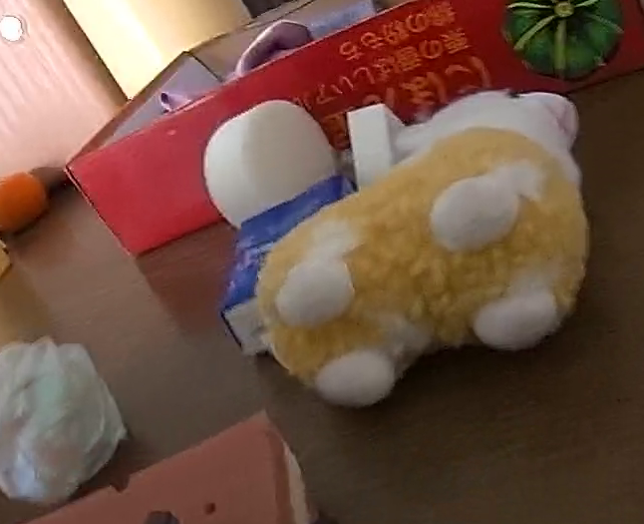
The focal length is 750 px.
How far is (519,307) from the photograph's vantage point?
19.5 cm

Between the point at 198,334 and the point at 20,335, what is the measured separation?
0.190 m

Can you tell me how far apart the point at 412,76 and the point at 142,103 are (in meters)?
0.236

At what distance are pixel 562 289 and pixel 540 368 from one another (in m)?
0.025

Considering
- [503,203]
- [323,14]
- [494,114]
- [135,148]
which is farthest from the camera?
[323,14]

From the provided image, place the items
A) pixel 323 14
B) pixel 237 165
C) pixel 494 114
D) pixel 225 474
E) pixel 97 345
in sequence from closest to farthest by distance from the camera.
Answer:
pixel 225 474 → pixel 494 114 → pixel 237 165 → pixel 97 345 → pixel 323 14

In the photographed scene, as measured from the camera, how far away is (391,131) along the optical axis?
32.2cm

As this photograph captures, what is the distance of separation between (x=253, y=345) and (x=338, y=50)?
16.0 cm

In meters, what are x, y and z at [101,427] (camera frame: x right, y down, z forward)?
(-0.082, 0.061, 0.264)

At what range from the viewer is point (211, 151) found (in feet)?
1.138

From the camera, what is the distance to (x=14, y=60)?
2.266 feet

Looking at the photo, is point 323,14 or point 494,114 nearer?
point 494,114

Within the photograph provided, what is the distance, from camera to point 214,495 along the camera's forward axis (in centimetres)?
16.0

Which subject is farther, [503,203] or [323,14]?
[323,14]

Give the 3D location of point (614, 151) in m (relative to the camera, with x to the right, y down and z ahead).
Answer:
(0.119, -0.047, 0.285)

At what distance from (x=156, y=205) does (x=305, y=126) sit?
119 millimetres

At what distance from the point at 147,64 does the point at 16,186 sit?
19.2cm

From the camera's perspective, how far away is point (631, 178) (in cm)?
26.4

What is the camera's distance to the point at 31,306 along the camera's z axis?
486 mm

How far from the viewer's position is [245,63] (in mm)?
482

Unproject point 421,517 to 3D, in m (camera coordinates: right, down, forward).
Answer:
(0.026, 0.064, 0.180)

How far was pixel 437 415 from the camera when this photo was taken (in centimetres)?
20.9

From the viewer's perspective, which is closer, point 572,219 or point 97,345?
point 572,219
